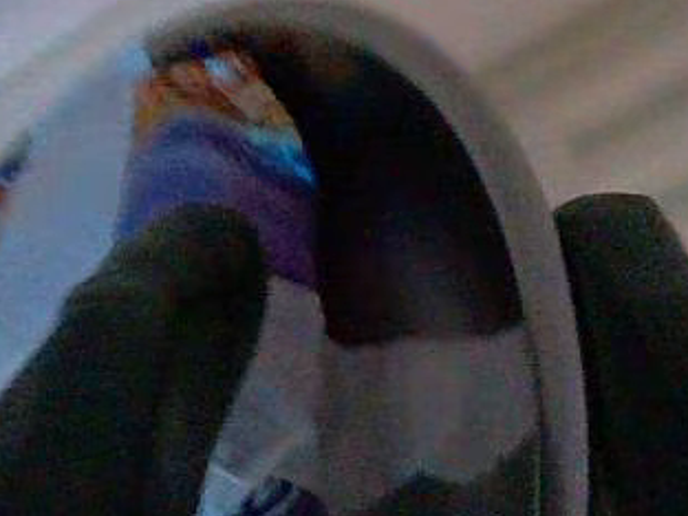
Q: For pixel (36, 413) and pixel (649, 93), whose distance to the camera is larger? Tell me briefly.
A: Pixel (649, 93) is the more distant one.
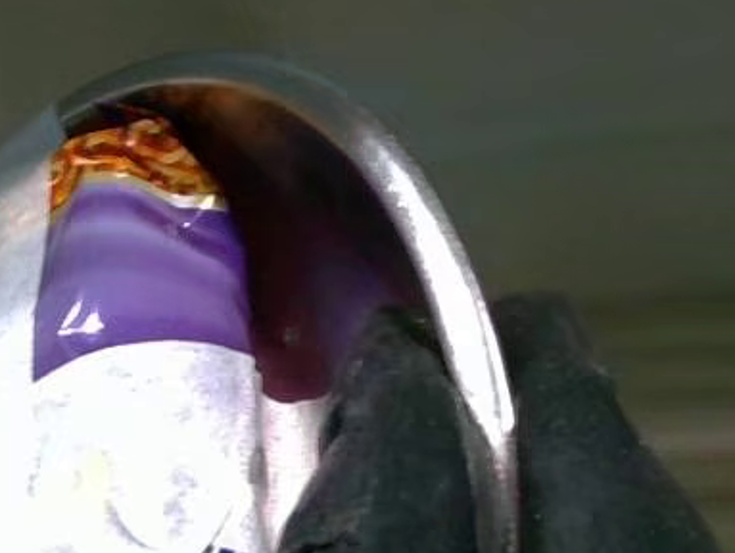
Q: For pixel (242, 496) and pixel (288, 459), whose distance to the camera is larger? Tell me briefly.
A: Pixel (288, 459) is the more distant one.
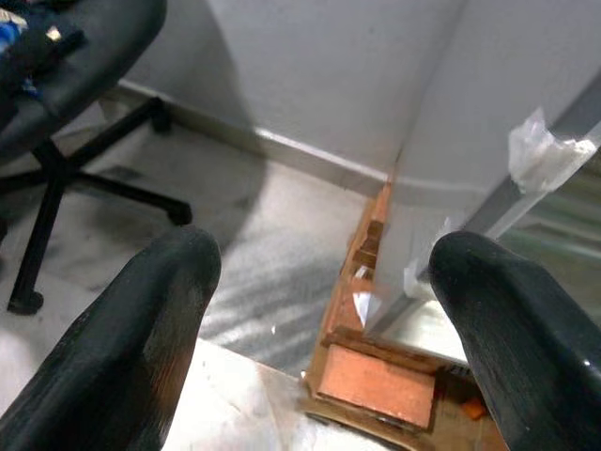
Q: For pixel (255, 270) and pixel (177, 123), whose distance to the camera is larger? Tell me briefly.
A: Pixel (177, 123) is the more distant one.
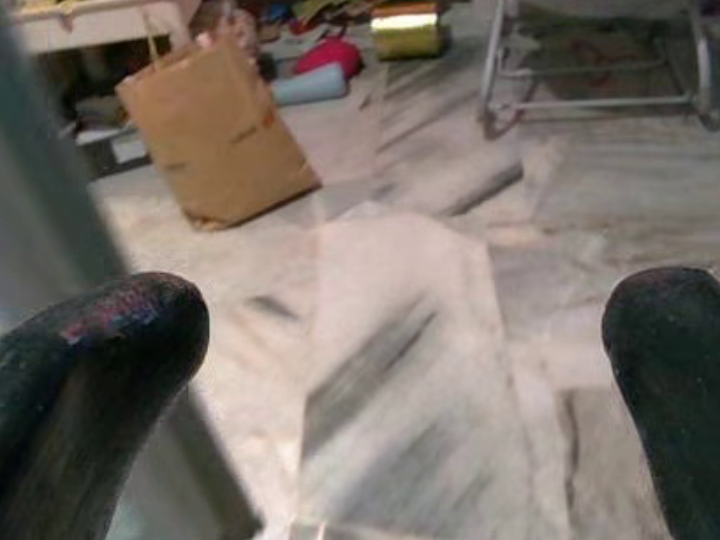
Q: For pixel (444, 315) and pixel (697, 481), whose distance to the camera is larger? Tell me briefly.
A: Pixel (444, 315) is the more distant one.
